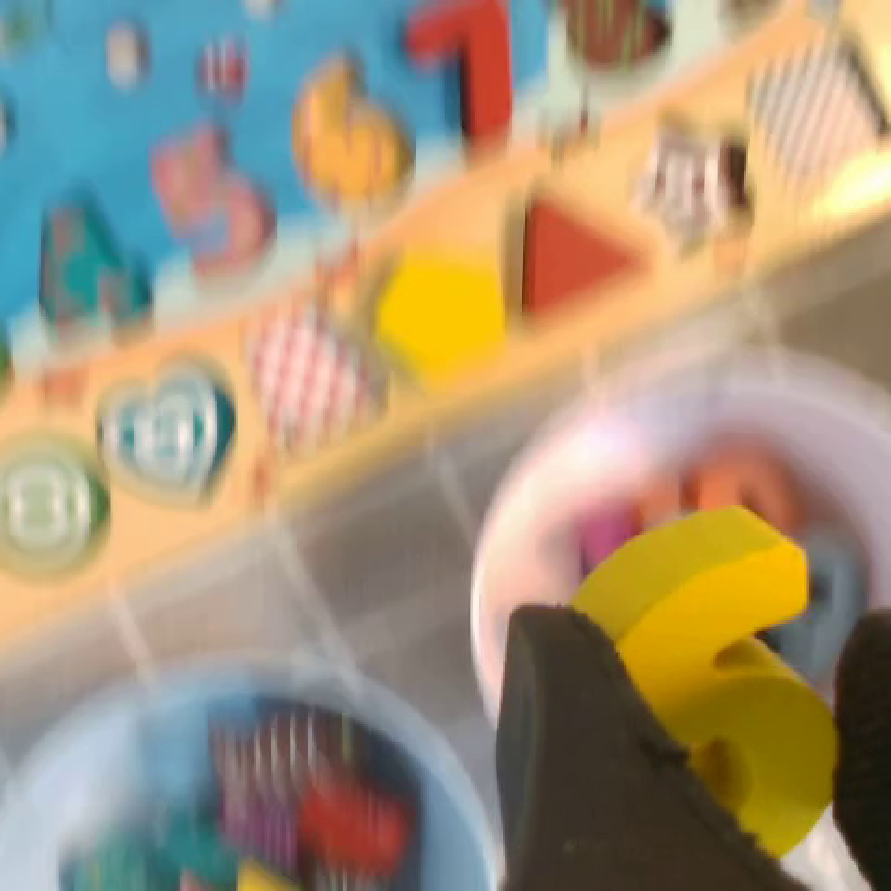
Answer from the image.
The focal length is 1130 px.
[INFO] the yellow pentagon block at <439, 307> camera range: 295 mm
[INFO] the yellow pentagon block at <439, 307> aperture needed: 33 mm
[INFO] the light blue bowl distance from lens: 305 mm
